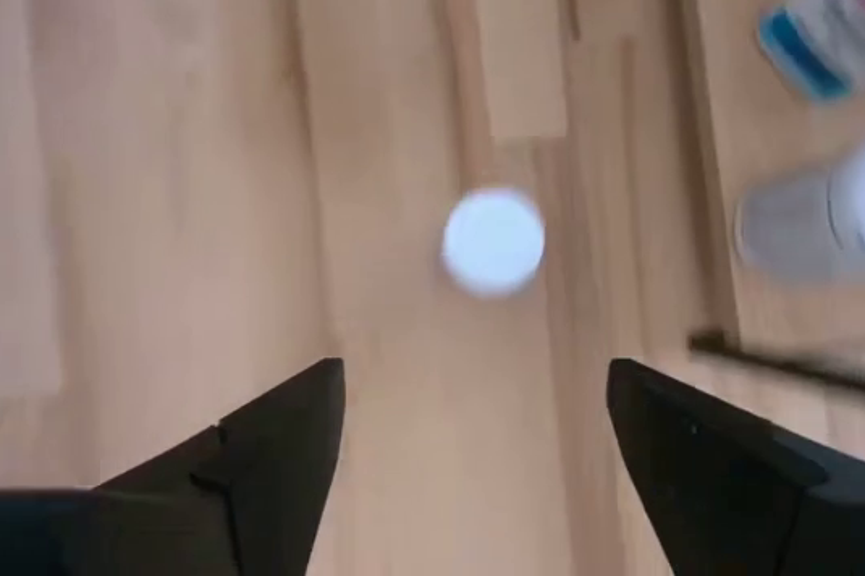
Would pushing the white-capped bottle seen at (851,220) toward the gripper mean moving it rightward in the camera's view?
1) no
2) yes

1

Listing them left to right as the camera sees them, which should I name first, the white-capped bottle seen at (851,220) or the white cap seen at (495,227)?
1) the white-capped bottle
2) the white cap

2

